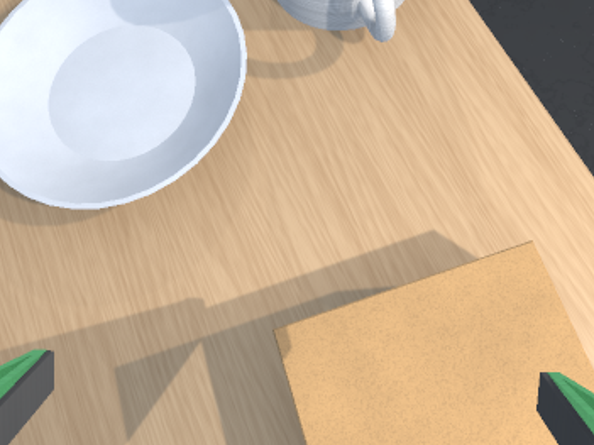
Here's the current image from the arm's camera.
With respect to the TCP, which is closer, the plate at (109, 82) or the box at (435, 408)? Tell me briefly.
The box is the closer one.
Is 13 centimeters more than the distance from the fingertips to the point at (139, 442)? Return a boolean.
false
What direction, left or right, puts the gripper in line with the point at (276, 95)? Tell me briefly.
Left for the point at (276, 95).
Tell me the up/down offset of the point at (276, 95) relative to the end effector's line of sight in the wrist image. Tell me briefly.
A correction of 5.4 centimeters up.
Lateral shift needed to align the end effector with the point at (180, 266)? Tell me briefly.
Should be 6.7 centimeters left.
